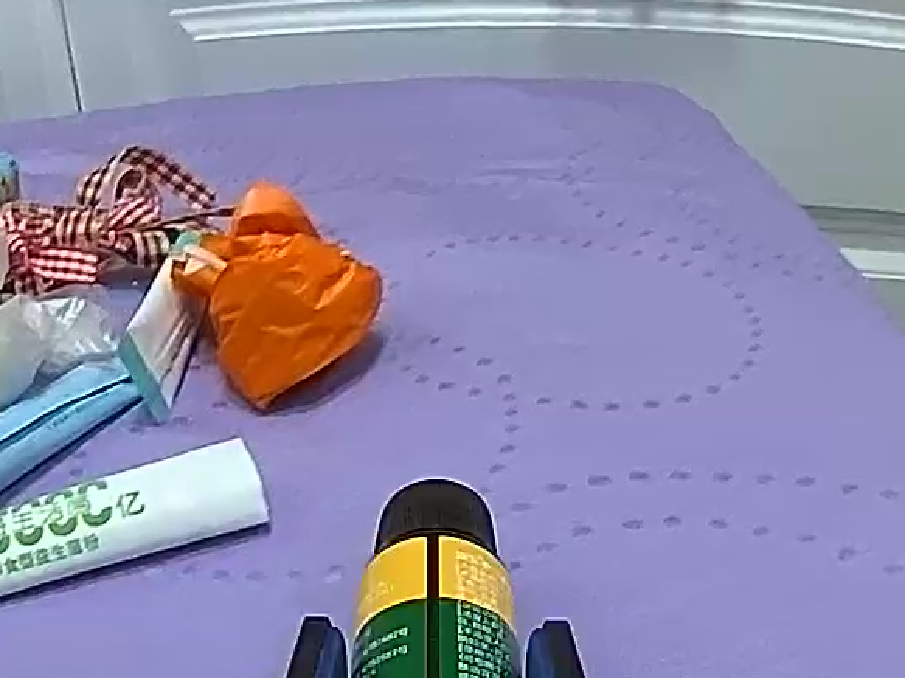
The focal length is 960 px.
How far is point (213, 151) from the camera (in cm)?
39.2
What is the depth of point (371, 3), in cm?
56.5
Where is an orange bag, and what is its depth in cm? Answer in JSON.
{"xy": [294, 300], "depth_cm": 21.4}
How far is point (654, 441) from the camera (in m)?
0.21
